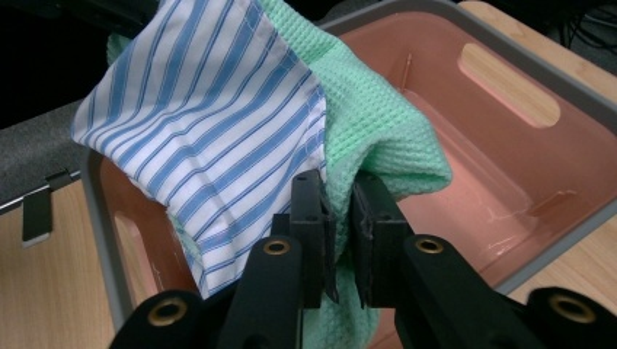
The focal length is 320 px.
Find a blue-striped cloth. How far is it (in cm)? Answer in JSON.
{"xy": [202, 112], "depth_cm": 11.1}
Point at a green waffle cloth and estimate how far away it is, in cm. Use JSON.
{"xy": [381, 141], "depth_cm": 8.6}
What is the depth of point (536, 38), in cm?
34.0
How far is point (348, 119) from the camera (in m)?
0.092
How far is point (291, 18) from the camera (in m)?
0.110
